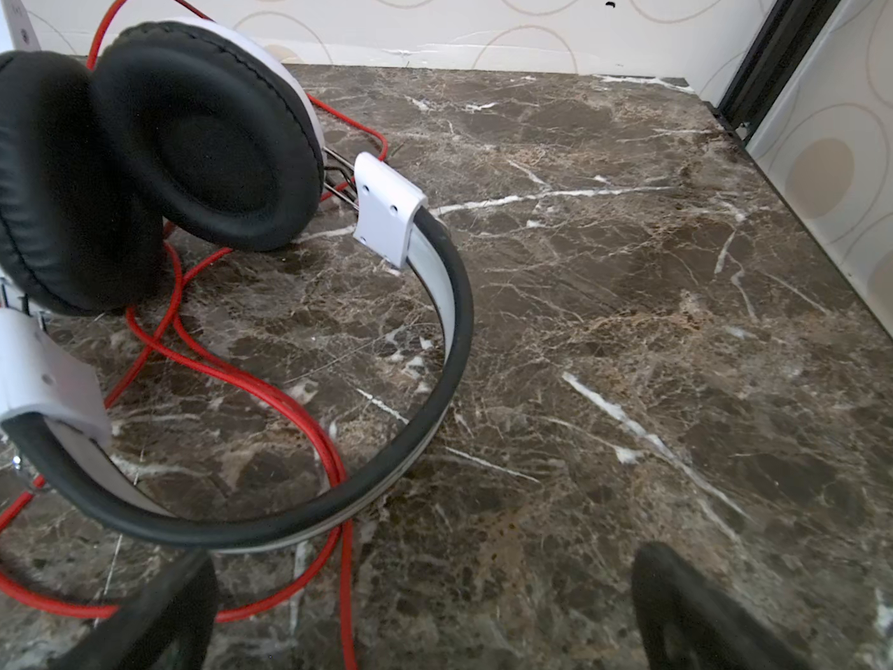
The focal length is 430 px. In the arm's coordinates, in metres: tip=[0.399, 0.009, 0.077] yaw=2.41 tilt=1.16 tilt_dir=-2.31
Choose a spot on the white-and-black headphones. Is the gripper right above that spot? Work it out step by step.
White-and-black headphones: pixel (51, 157)
Going straight down, the gripper lands at: (416, 614)
Offset right in the image ≈ -0.131 m
Offset up in the image ≈ 0.118 m
Image right, in the arm's axes = (cos(yaw), sin(yaw)) = (cos(2.41), sin(2.41)) = (-0.744, 0.668)
Image up, in the arm's axes = (-sin(yaw), cos(yaw)) = (-0.668, -0.744)
Move = offset right × image right + offset up × image up = -0.131 × (-0.744, 0.668) + 0.118 × (-0.668, -0.744) = (0.019, -0.175) m
New position = tip + move = (0.399, 0.009) + (0.019, -0.175) = (0.418, -0.166) m
Distance to move = √(0.019² + (-0.175)²) = 0.176 m
Lined up (within 0.02 m)? 0.176 ≥ 0.02, so no
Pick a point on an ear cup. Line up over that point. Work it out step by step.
Ear cup: pixel (204, 120)
Going straight down, the gripper lands at: (416, 614)
Offset right in the image ≈ -0.094 m
Offset up in the image ≈ 0.157 m
Image right, in the arm's axes = (cos(yaw), sin(yaw)) = (cos(2.41), sin(2.41)) = (-0.744, 0.668)
Image up, in the arm's axes = (-sin(yaw), cos(yaw)) = (-0.668, -0.744)
Move = offset right × image right + offset up × image up = -0.094 × (-0.744, 0.668) + 0.157 × (-0.668, -0.744) = (-0.035, -0.180) m
New position = tip + move = (0.399, 0.009) + (-0.035, -0.180) = (0.364, -0.171) m
Distance to move = √((-0.035)² + (-0.180)²) = 0.183 m
Lined up to begin with (within 0.02 m)? 0.183 ≥ 0.02, so no
